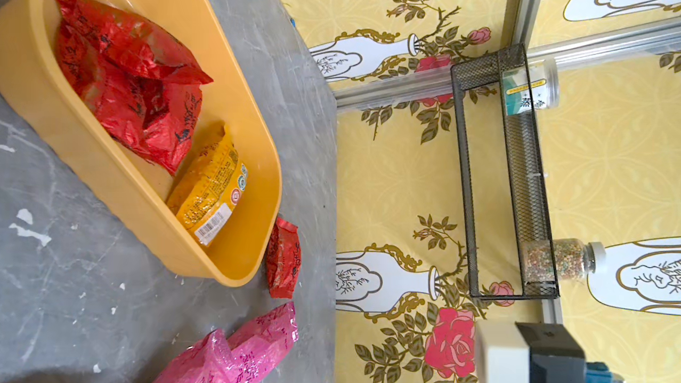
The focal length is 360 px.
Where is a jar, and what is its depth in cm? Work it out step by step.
Pixel: (579, 256)
Opposite edges: (563, 239), (565, 279)
Apparent size = sqrt((565 - 563)^2 + (279 - 239)^2) = 40 px
Real size: about 6.0 cm
Depth = focal length * real size / apparent size = 360 * 6.0 / 40 = 54.0 cm
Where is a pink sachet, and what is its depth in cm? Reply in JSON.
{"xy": [213, 374], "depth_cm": 30.8}
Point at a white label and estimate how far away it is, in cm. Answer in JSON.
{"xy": [210, 229], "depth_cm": 33.8}
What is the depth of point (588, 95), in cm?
71.9
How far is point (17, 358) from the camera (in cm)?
20.7
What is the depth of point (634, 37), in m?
0.690
